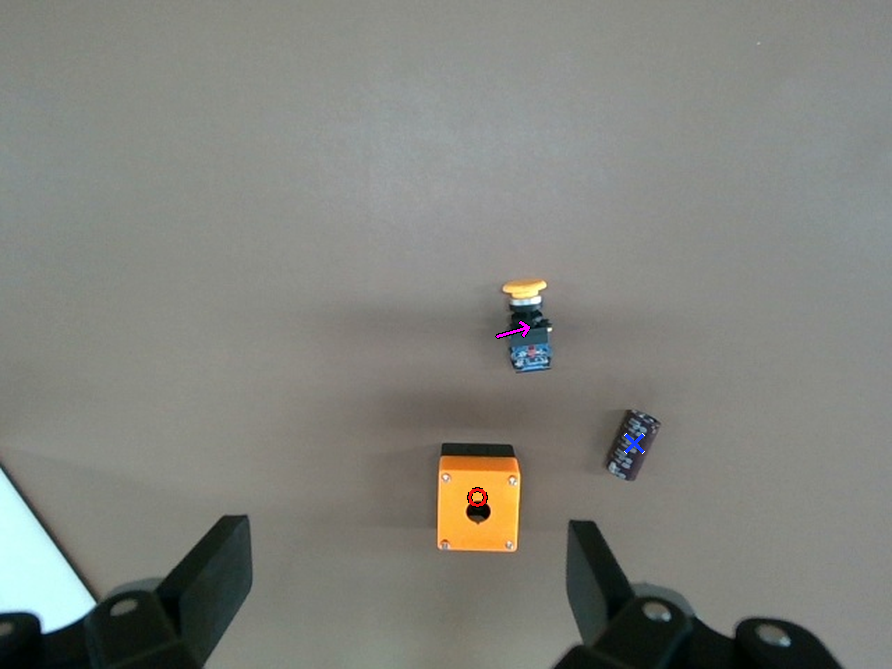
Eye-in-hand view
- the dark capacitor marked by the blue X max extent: 0.06 meters
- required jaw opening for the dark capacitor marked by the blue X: 0.03 meters
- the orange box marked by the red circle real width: 0.07 meters
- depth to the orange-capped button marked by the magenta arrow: 0.48 meters
